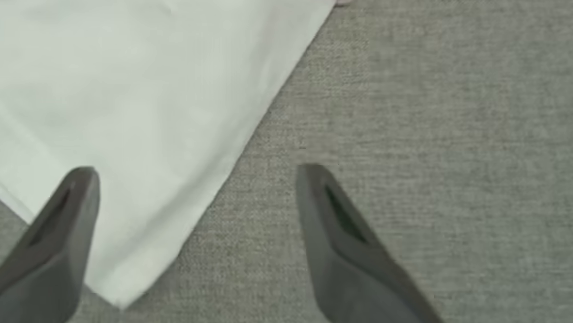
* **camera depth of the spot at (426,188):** 5.8 in.
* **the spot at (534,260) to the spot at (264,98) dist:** 3.3 in.
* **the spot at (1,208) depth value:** 5.5 in.
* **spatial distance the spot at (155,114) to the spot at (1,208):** 2.3 in.
